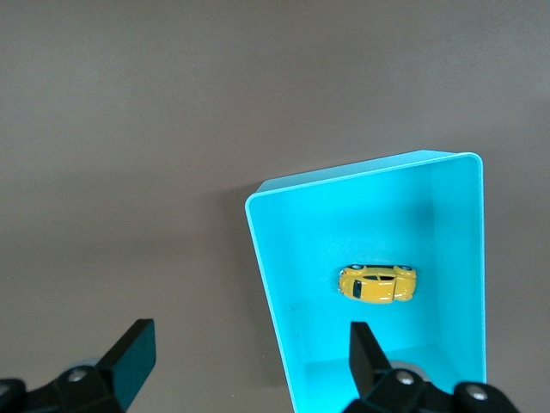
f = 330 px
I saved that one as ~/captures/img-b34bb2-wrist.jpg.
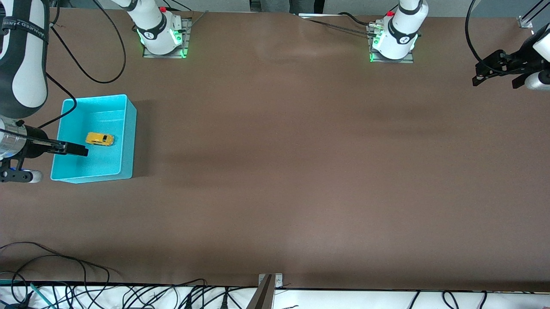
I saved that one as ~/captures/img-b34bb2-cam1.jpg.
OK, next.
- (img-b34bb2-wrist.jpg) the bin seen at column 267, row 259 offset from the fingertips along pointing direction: 22.8 centimeters
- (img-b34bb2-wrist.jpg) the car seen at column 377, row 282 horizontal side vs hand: Right
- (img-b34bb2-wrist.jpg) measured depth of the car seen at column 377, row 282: 44.2 centimeters
